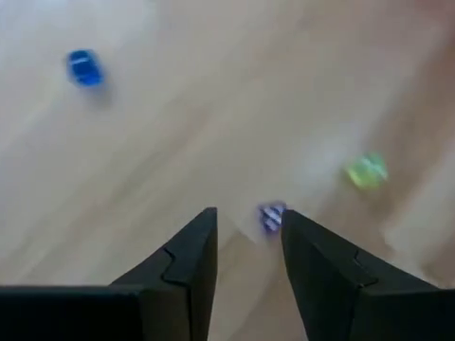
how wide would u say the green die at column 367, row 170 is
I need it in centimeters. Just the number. 2.2
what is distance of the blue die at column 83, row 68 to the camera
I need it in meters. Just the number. 0.170
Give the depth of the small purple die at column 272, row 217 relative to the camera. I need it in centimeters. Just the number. 16.5
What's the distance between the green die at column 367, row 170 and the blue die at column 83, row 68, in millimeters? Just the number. 168
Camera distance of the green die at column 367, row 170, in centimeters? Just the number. 17.1
